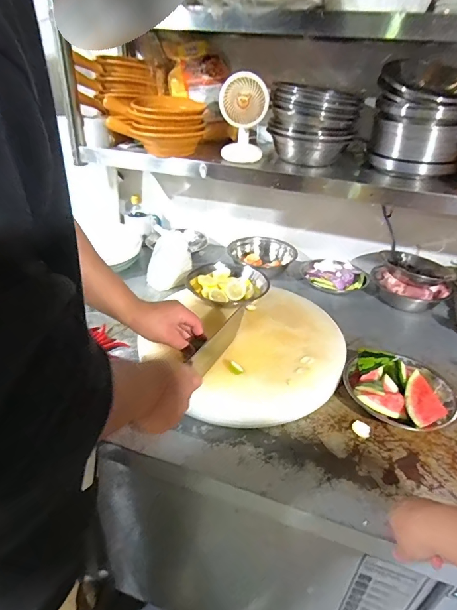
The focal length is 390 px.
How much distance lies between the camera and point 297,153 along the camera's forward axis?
867 millimetres

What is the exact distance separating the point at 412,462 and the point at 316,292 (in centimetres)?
52.9

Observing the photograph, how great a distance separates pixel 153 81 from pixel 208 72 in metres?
0.135

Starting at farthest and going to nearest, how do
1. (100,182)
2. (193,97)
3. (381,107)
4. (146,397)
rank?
(100,182) > (193,97) > (381,107) > (146,397)

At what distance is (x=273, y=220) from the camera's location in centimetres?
116.5

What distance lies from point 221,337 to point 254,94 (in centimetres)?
50.6

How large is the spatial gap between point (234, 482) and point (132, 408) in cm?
23.6

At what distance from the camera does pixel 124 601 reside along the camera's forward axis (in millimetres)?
1019

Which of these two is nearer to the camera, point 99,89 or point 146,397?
point 146,397

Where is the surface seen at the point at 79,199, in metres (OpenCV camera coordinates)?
(-0.432, -0.305, 1.124)

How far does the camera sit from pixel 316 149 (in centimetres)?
85.9

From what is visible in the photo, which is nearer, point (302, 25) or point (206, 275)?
point (302, 25)

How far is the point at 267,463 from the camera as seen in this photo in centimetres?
60.8

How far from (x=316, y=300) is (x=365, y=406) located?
1.393ft

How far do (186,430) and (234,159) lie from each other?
61.0cm

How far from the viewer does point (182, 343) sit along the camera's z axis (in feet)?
2.201

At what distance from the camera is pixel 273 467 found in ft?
1.980

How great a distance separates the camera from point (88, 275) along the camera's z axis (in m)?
0.611

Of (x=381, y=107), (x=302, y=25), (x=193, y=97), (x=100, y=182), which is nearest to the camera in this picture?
(x=302, y=25)

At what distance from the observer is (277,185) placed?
84.2 cm

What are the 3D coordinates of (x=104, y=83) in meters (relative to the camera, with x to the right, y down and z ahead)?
(-0.296, -0.530, 0.927)

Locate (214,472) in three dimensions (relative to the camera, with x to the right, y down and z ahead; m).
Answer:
(-0.021, 0.254, 0.588)

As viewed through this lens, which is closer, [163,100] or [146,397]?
[146,397]
